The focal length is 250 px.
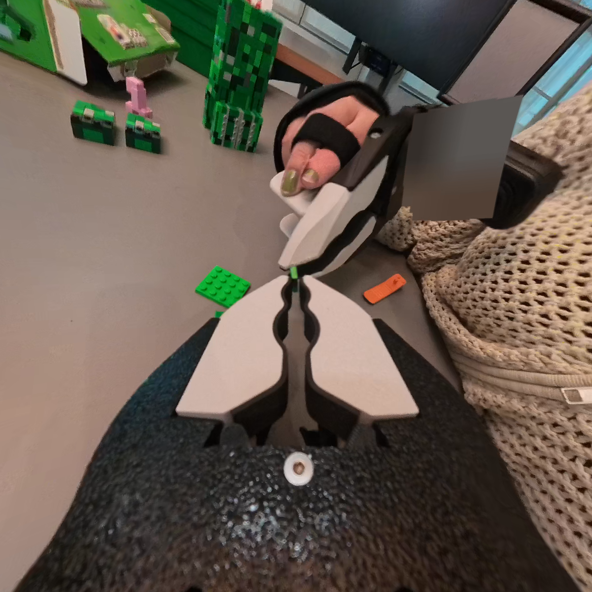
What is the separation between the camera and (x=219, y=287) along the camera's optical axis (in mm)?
194

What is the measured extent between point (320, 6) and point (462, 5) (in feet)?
3.68

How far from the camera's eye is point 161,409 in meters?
0.06

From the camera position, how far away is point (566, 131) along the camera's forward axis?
195 mm

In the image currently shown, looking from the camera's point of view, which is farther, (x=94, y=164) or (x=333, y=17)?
(x=333, y=17)

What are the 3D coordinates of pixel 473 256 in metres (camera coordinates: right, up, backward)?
(0.159, 0.035, -0.222)

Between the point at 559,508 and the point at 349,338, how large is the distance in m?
0.19

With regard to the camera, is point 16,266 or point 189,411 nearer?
point 189,411

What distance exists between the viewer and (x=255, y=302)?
0.342 ft

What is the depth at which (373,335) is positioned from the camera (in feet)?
0.29

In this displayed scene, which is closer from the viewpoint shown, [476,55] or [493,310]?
[493,310]

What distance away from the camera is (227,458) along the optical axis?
5.1cm

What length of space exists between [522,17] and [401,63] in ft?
6.34

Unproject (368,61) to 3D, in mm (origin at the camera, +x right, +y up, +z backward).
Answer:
(664, 2146, -2270)

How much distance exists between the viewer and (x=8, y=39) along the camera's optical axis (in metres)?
0.28

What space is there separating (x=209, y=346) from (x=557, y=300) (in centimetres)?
20.6

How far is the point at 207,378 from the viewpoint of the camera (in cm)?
7.2
